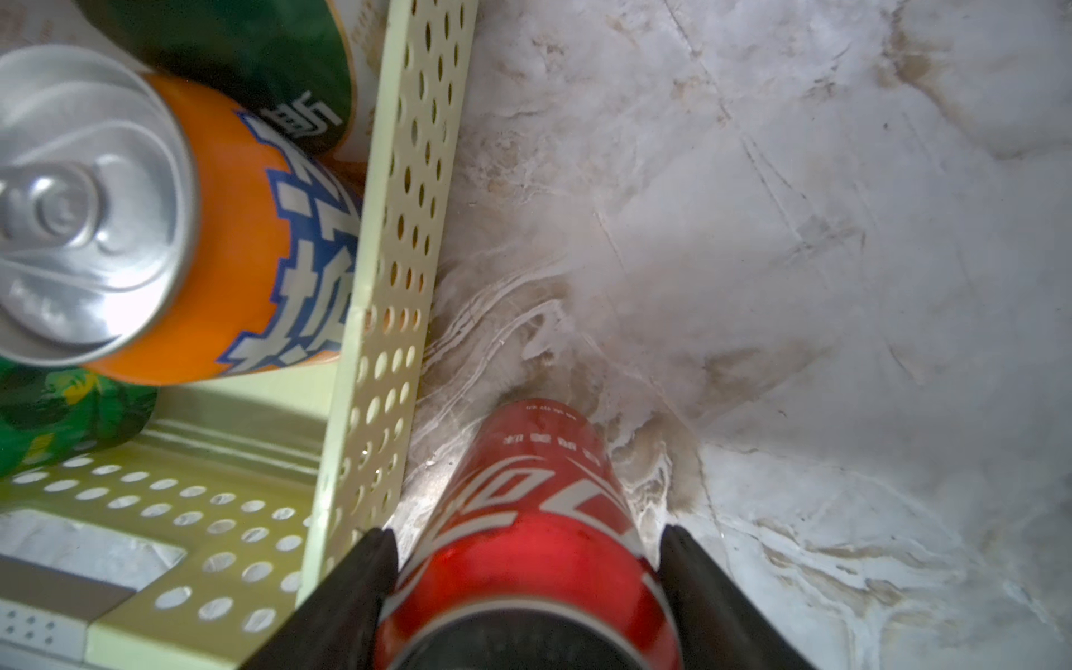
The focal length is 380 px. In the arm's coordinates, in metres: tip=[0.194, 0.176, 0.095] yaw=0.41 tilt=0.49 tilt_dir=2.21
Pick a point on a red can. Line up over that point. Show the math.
Red can: pixel (526, 584)
Where the gripper would land: (551, 449)
Gap right in the picture ≈ 0.002 m
Gap up in the picture ≈ 0.008 m (measured parallel to the ground, though from here the point appears below the landing spot)
Picture right, in the arm's axes = (cos(yaw), sin(yaw)) = (cos(0.41), sin(0.41)) = (0.917, 0.399)
Picture up, in the arm's axes = (-sin(yaw), cos(yaw)) = (-0.399, 0.917)
Move = gap right × picture right + gap up × picture up = 0.002 × (0.917, 0.399) + 0.008 × (-0.399, 0.917) = (-0.001, 0.008) m
Goal = tip + move = (0.194, 0.176) + (-0.001, 0.008) = (0.193, 0.184) m
Distance to move = √((-0.001)² + 0.008²) = 0.008 m
Already lined up (within 0.02 m)? 0.008 < 0.02, so yes
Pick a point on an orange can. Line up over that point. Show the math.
Orange can: pixel (180, 243)
Where the gripper would land: (551, 449)
Gap right in the picture ≈ -0.060 m
Gap up in the picture ≈ 0.065 m
Picture right, in the arm's axes = (cos(yaw), sin(yaw)) = (cos(0.41), sin(0.41)) = (0.917, 0.399)
Picture up, in the arm's axes = (-sin(yaw), cos(yaw)) = (-0.399, 0.917)
Move = gap right × picture right + gap up × picture up = -0.060 × (0.917, 0.399) + 0.065 × (-0.399, 0.917) = (-0.081, 0.036) m
Goal = tip + move = (0.194, 0.176) + (-0.081, 0.036) = (0.113, 0.212) m
Distance to move = √((-0.081)² + 0.036²) = 0.089 m
Already lined up (within 0.02 m)? 0.089 ≥ 0.02, so no
